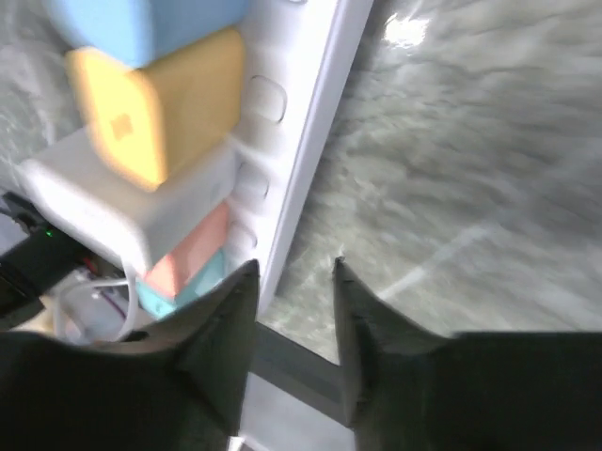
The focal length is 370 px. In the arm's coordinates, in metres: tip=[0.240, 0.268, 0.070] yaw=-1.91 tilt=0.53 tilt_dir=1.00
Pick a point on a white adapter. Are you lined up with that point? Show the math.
White adapter: at (130, 225)
Going straight down, the gripper lands at: (349, 198)
Offset right in the picture ≈ -0.038 m
Offset up in the picture ≈ 0.035 m, after correcting for the viewing angle (in raw pixels, the point is below the landing spot)
Picture right, in the arm's axes = (cos(yaw), sin(yaw)) = (cos(-1.91), sin(-1.91)) = (-0.333, -0.943)
Picture up, in the arm's axes = (-sin(yaw), cos(yaw)) = (0.943, -0.333)
Move = offset right × picture right + offset up × picture up = -0.038 × (-0.333, -0.943) + 0.035 × (0.943, -0.333) = (0.046, 0.024) m
Target = tip + move = (0.240, 0.268) + (0.046, 0.024) = (0.286, 0.292) m
Length of the move = √(0.046² + 0.024²) = 0.052 m
Lined up (within 0.02 m)? 0.052 ≥ 0.02, so no
